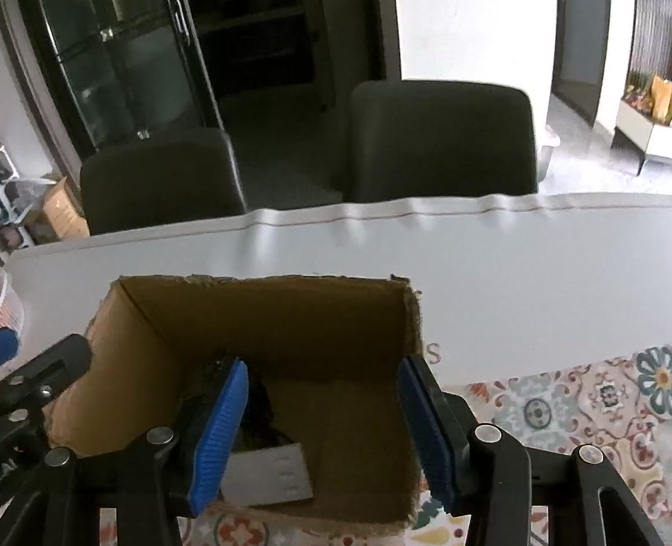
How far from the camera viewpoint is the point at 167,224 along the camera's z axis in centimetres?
56.6

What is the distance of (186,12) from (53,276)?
1075mm

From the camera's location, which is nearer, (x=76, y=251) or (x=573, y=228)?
(x=573, y=228)

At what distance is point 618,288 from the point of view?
0.370 m

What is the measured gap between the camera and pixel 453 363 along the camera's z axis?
346 millimetres

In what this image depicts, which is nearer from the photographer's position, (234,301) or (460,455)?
(460,455)

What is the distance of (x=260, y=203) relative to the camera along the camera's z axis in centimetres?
175.7

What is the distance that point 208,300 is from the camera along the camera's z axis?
259mm

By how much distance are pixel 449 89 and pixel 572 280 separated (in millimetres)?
412

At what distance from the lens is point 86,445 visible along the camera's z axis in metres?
0.198

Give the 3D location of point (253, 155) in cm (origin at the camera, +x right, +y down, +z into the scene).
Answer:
(-50.5, -72.4, 212.9)

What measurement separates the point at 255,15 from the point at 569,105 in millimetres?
2757

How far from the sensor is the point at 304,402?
321mm

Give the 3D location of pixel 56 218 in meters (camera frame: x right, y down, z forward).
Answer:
(-1.338, -0.260, 1.366)

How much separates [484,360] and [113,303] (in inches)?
13.56

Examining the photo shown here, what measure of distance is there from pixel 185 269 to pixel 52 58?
1472mm

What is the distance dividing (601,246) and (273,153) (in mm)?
1978

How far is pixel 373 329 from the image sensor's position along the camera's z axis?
0.859 ft

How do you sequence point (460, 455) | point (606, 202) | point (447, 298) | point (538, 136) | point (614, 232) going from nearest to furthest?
1. point (460, 455)
2. point (447, 298)
3. point (614, 232)
4. point (606, 202)
5. point (538, 136)

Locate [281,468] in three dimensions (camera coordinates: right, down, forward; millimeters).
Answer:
(-42, 156, 260)

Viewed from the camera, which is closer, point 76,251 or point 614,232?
point 614,232

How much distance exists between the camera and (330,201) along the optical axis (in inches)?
66.72

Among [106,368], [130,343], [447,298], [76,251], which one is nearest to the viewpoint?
[106,368]
